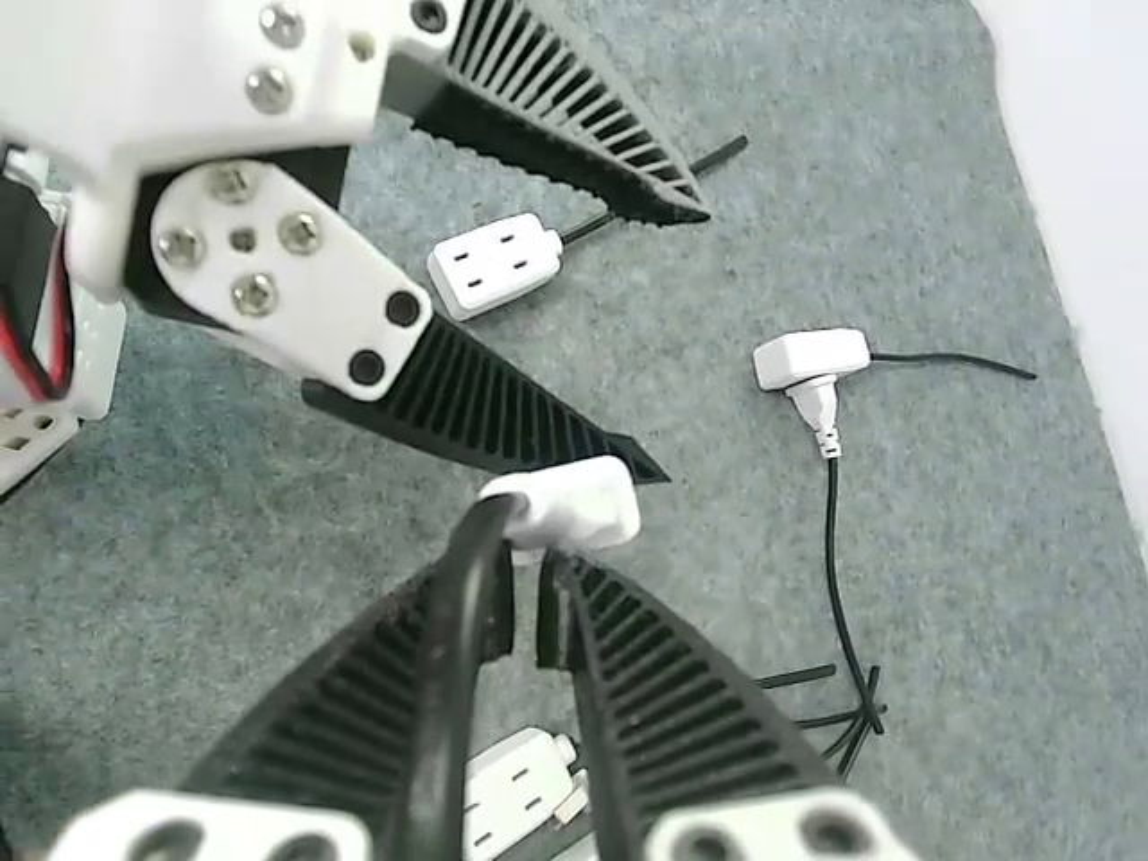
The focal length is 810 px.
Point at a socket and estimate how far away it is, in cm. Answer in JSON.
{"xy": [495, 262], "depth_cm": 32.8}
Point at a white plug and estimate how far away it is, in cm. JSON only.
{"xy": [571, 506], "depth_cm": 11.9}
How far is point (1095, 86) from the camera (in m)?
0.437
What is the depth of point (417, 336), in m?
0.124
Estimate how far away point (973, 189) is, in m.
0.465
